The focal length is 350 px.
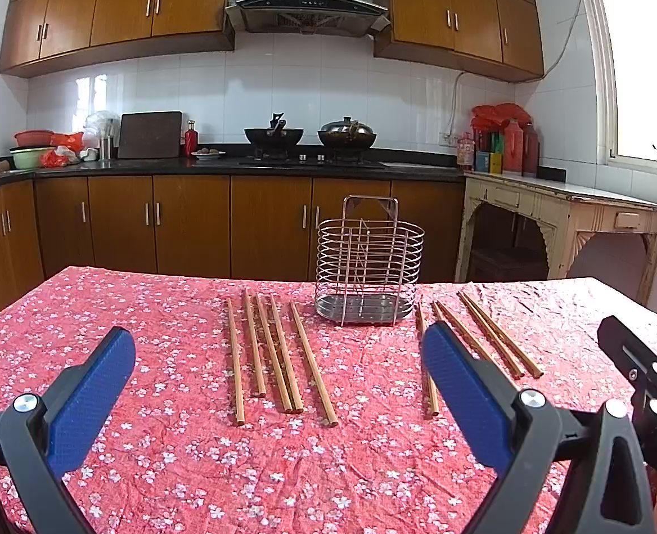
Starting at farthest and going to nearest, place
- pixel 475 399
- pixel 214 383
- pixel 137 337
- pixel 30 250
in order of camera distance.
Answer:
1. pixel 30 250
2. pixel 137 337
3. pixel 214 383
4. pixel 475 399

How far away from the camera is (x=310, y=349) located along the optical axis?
41.1 cm

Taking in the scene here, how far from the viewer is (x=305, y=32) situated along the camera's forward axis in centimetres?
176.1

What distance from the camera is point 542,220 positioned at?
3.445 ft

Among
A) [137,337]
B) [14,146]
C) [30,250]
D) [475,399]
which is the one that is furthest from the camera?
[14,146]

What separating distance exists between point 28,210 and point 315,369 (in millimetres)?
1883

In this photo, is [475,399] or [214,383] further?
[214,383]

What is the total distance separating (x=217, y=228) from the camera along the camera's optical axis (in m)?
1.576

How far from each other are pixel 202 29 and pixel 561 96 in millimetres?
2169

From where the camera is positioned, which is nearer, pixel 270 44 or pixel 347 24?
pixel 347 24

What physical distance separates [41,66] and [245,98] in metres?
1.456

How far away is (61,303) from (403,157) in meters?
2.086

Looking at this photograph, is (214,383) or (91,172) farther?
(91,172)

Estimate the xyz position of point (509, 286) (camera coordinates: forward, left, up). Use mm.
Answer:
(666, -386, -50)

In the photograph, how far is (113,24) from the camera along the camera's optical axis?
1.292 m

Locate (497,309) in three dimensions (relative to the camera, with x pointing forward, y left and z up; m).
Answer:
(0.558, -0.298, -0.080)

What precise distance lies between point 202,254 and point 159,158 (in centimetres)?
73.3

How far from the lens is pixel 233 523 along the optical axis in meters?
0.188

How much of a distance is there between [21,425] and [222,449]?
0.237 meters

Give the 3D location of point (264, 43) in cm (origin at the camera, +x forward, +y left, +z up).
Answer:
(179.5, 35.9, 137.5)

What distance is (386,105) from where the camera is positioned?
2.024m

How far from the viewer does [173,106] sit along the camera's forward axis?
6.061ft

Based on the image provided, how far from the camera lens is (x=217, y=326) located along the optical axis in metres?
0.448
